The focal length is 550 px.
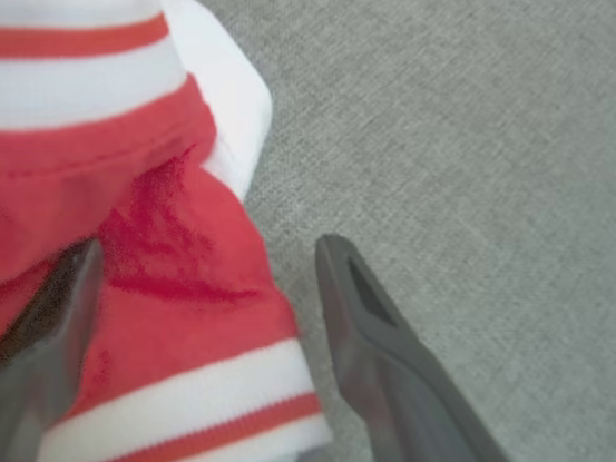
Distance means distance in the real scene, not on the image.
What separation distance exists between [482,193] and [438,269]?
0.025 metres

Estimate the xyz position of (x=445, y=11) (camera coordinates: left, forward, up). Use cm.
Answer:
(-3.7, 15.7, 6.1)

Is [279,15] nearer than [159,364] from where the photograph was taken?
No

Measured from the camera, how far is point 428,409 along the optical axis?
0.073 m

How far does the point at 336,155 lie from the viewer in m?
0.128

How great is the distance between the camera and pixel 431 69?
14.8 centimetres

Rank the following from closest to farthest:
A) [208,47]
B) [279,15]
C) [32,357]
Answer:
1. [32,357]
2. [208,47]
3. [279,15]

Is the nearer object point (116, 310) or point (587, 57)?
point (116, 310)

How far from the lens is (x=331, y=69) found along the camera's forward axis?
0.445 feet

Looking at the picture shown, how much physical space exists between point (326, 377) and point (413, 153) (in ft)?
0.195

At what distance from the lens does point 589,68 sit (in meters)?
0.172

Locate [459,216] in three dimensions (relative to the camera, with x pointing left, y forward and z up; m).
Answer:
(-0.035, 0.136, 0.003)

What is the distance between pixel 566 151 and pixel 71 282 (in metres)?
0.133

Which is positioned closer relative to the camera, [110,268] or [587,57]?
[110,268]

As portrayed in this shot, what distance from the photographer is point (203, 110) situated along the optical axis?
0.342ft

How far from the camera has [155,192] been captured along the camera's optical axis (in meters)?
0.098

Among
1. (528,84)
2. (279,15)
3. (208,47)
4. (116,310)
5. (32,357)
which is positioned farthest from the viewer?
(528,84)

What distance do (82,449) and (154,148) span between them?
0.171 feet

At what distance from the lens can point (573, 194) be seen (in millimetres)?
153

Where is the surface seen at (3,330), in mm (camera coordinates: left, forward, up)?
(46, 74, -15)

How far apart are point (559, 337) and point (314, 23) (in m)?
0.096

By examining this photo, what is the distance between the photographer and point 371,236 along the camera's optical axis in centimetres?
12.5
